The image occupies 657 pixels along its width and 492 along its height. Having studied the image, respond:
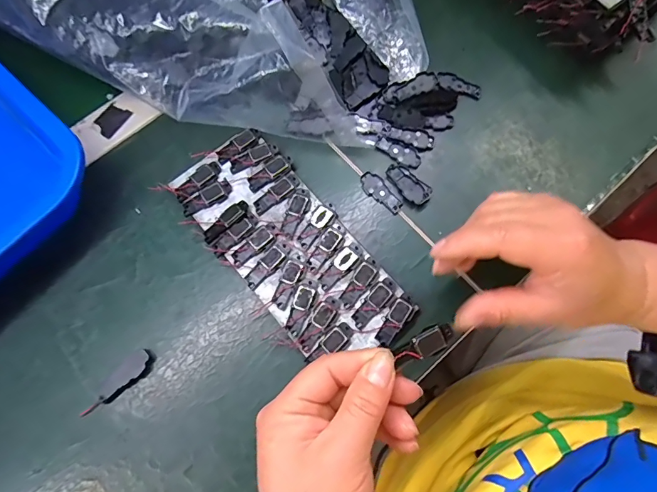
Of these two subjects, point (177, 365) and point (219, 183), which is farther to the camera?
point (219, 183)

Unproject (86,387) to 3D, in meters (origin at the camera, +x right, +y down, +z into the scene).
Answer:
(-0.161, 0.095, 0.297)

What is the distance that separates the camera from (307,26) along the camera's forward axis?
0.367 metres

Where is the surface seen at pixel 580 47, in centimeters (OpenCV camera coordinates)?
(21.1, -16.6, 32.7)

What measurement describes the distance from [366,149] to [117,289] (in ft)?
0.701

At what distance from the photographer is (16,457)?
11.33 inches

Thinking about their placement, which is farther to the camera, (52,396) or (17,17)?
(17,17)

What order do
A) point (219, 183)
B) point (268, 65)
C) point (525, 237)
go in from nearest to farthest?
point (525, 237) → point (268, 65) → point (219, 183)

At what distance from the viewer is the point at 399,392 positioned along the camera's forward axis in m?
0.226

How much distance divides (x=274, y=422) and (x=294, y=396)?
15mm

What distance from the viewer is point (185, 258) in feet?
1.055

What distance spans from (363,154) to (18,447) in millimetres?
307

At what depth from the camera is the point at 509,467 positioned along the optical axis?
26.6 centimetres

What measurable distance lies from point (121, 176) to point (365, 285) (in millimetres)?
213

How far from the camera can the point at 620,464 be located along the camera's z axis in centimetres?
21.0

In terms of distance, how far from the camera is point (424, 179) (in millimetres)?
318

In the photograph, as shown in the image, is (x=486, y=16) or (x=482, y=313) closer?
(x=482, y=313)

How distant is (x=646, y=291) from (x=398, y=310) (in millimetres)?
148

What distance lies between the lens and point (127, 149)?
1.162 feet

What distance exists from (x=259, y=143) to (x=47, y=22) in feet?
0.546

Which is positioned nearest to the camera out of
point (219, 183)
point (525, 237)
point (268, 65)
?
point (525, 237)

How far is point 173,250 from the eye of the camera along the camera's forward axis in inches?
12.79

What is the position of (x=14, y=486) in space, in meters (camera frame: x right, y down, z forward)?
(-0.195, 0.151, 0.282)
